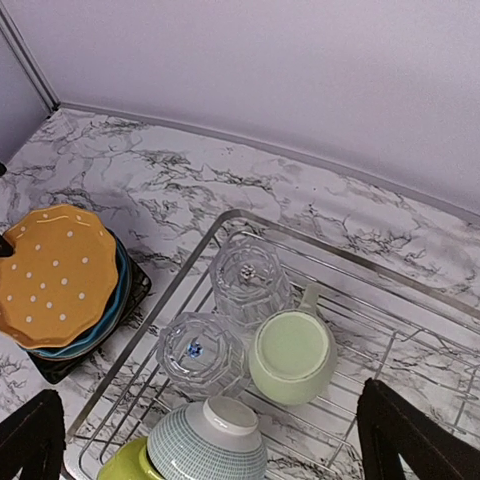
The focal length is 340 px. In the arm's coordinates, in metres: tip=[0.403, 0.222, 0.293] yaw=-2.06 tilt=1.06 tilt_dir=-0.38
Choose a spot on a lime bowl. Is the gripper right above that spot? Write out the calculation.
Lime bowl: at (128, 465)
Going straight down, the gripper lands at: (255, 428)
Error right in the picture ≈ -0.105 m
Error up in the picture ≈ -0.033 m
Picture right, in the arm's axes = (cos(yaw), sin(yaw)) = (cos(-2.06), sin(-2.06)) = (-0.470, -0.883)
Picture up, in the arm's axes = (-sin(yaw), cos(yaw)) = (0.883, -0.470)
Move = error right * picture right + error up * picture up = -0.105 * (-0.470, -0.883) + (-0.033) * (0.883, -0.470) = (0.020, 0.108) m
New position = tip + move = (0.403, 0.222) + (0.020, 0.108) = (0.423, 0.330) m
Length of the move = sqrt(0.020^2 + 0.108^2) = 0.110 m
Lined up (within 0.02 m)? 0.110 >= 0.02, so no
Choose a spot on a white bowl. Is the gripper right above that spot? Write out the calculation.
White bowl: at (208, 440)
Going straight down, the gripper lands at: (255, 428)
Error right in the picture ≈ -0.037 m
Error up in the picture ≈ -0.009 m
Picture right, in the arm's axes = (cos(yaw), sin(yaw)) = (cos(-2.06), sin(-2.06)) = (-0.470, -0.883)
Picture up, in the arm's axes = (-sin(yaw), cos(yaw)) = (0.883, -0.470)
Move = error right * picture right + error up * picture up = -0.037 * (-0.470, -0.883) + (-0.009) * (0.883, -0.470) = (0.009, 0.037) m
New position = tip + move = (0.403, 0.222) + (0.009, 0.037) = (0.412, 0.259) m
Length of the move = sqrt(0.009^2 + 0.037^2) = 0.038 m
Lined up (within 0.02 m)? 0.038 >= 0.02, so no
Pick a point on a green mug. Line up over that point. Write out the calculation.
Green mug: at (293, 357)
Going straight down, the gripper lands at: (255, 428)
Error right in the picture ≈ 0.033 m
Error up in the picture ≈ 0.049 m
Picture right, in the arm's axes = (cos(yaw), sin(yaw)) = (cos(-2.06), sin(-2.06)) = (-0.470, -0.883)
Picture up, in the arm's axes = (-sin(yaw), cos(yaw)) = (0.883, -0.470)
Move = error right * picture right + error up * picture up = 0.033 * (-0.470, -0.883) + 0.049 * (0.883, -0.470) = (0.028, -0.052) m
New position = tip + move = (0.403, 0.222) + (0.028, -0.052) = (0.431, 0.170) m
Length of the move = sqrt(0.028^2 + (-0.052)^2) = 0.059 m
Lined up before the move (within 0.02 m)? 0.059 >= 0.02, so no
